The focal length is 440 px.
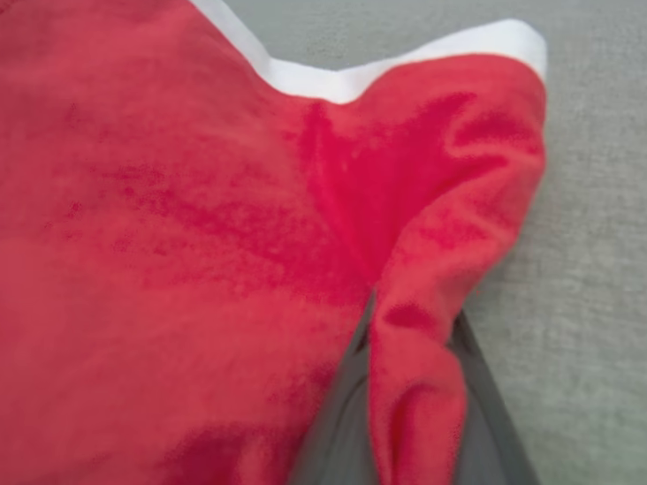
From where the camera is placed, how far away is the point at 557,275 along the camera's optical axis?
0.304ft

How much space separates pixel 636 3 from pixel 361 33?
12.6cm

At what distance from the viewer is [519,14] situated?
0.607 ft

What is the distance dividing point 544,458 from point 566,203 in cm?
6.6

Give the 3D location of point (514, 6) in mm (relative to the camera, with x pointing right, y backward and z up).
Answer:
(88, -190, 111)

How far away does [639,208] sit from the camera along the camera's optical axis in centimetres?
9.7

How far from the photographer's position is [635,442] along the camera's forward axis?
67 millimetres

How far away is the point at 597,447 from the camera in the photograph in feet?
0.225

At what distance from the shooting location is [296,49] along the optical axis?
0.712ft

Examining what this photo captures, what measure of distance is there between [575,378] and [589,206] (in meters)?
0.049

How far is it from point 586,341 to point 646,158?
63mm

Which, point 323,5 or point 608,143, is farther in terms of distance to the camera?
point 323,5

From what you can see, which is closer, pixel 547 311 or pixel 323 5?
pixel 547 311

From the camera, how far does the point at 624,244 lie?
9.2cm

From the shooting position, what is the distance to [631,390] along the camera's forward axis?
72 millimetres

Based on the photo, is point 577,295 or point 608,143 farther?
point 608,143

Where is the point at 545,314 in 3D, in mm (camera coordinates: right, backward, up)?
(49, -88, -16)
